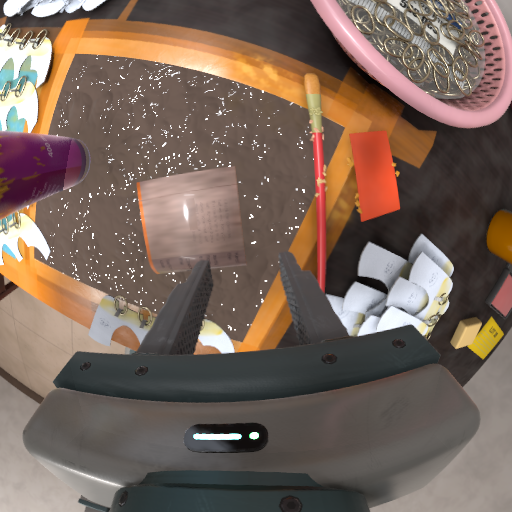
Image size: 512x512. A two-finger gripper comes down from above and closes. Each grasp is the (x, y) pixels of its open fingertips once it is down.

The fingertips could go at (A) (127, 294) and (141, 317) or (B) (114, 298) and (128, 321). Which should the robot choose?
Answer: B

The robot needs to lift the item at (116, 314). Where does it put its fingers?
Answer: [[104, 302], [137, 315]]

